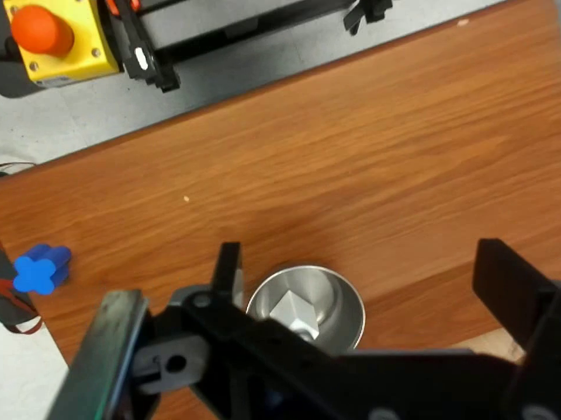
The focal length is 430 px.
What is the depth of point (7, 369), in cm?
124.9
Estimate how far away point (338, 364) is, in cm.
8.5
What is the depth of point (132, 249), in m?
0.439
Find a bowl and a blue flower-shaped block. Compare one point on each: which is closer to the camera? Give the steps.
Bowl: at (343, 312), depth ≈ 45.7 cm
Blue flower-shaped block: at (41, 270), depth ≈ 39.6 cm
Depths: 39.6 < 45.7
Answer: blue flower-shaped block
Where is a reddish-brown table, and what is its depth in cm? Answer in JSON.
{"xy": [330, 152], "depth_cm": 43.2}
